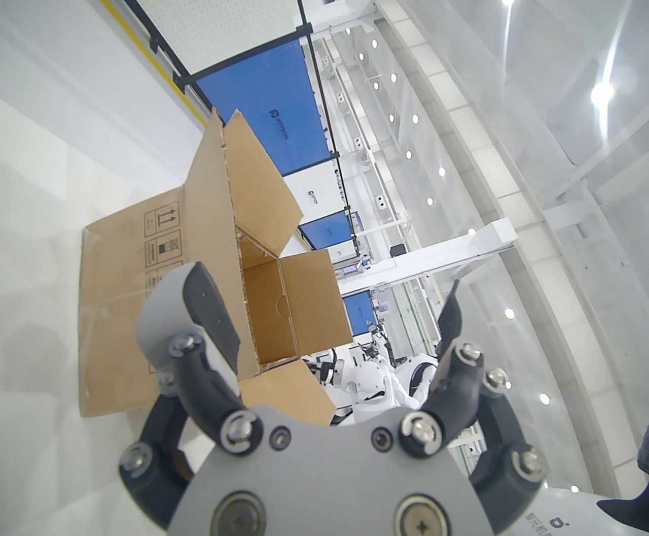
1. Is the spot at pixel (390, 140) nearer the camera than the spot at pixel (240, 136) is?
No
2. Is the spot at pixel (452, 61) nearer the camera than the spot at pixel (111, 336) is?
No
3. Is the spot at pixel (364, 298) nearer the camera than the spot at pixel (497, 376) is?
No
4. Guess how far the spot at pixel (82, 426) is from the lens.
Close to 241 millimeters.
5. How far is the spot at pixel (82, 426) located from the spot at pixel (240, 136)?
It comes to 395 millimeters.
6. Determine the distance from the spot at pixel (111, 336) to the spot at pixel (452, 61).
They're about 6995 millimeters apart.
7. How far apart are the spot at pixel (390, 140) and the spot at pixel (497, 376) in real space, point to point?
Estimated: 8441 millimeters.
